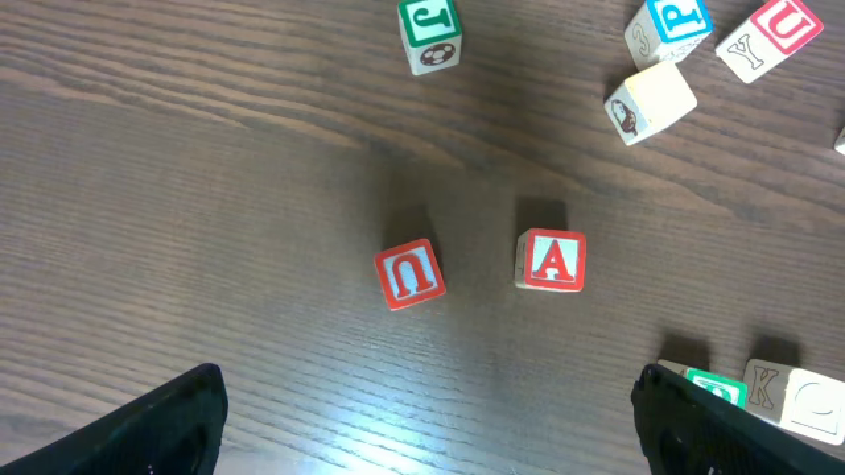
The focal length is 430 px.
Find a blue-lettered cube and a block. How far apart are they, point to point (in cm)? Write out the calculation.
Blue-lettered cube: at (670, 25), depth: about 23.2 cm
Block: at (405, 263), depth: about 21.8 cm
Offset across the image: about 19.3 cm
Depth offset = 23.2 - 21.8 = 1.4 cm
Straight-line distance = sqrt(offset across the image^2 + depth offset^2) = sqrt(19.3^2 + 1.4^2) = 19.4 cm
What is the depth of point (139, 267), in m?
0.252
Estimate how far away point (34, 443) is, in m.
0.240
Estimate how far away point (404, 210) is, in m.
0.253
